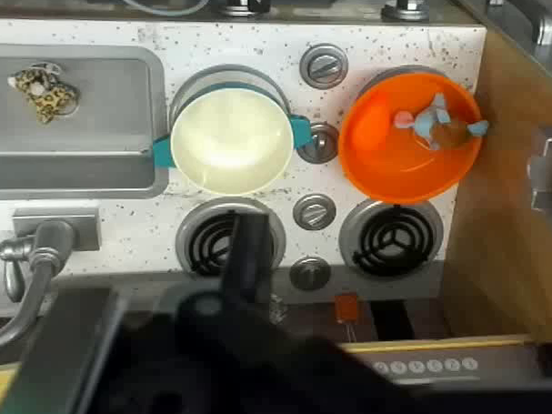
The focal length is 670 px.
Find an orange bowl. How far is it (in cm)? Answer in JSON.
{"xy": [397, 176], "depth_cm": 73.8}
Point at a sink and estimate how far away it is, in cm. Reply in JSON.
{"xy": [32, 190], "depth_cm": 77.5}
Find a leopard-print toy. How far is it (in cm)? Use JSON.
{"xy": [44, 92], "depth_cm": 78.5}
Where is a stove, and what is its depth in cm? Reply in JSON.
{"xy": [306, 178], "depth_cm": 78.0}
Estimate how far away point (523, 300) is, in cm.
66.6
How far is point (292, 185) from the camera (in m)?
0.78
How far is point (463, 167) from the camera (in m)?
0.73
